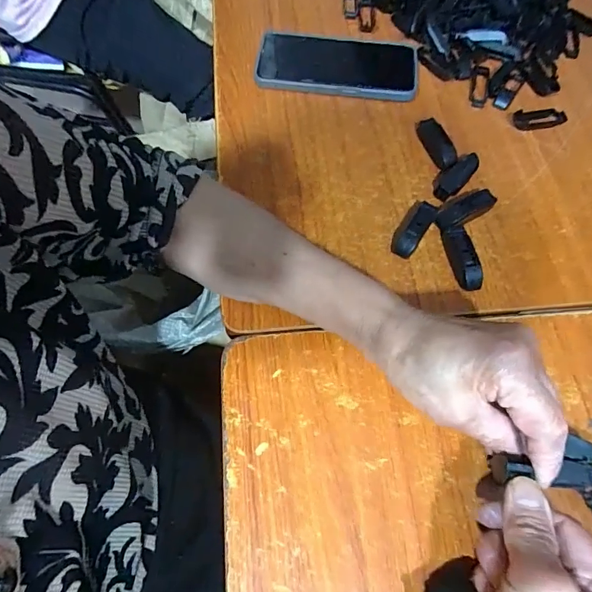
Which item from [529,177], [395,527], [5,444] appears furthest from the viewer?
[529,177]

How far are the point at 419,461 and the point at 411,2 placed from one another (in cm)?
48.4

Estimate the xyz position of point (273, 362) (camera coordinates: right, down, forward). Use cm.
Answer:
(-1.6, 4.9, 31.3)

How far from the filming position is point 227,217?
0.30 meters

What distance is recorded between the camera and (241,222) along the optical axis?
30.0cm

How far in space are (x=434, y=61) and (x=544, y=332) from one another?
31.0cm

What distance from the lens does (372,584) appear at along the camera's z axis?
10.23 inches

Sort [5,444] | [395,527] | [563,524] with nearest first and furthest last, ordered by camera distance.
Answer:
[5,444], [563,524], [395,527]

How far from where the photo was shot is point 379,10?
496 mm

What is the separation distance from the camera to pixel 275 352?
0.32 meters

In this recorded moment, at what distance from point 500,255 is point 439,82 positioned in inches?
8.19

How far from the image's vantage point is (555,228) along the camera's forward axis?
1.226 ft

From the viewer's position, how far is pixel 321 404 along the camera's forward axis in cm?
30.2

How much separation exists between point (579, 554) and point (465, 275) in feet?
0.64

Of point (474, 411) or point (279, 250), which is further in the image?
point (279, 250)

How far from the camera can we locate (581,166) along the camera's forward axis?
0.40 metres

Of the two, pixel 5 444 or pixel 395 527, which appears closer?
pixel 5 444

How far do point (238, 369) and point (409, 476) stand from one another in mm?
139

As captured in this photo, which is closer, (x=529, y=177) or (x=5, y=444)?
(x=5, y=444)

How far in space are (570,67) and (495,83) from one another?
100 millimetres

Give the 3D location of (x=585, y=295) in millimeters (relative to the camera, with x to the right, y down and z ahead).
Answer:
(236, 0, 346)

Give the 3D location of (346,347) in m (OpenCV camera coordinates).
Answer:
(0.038, 0.039, 0.320)

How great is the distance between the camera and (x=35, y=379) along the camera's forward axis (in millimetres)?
217
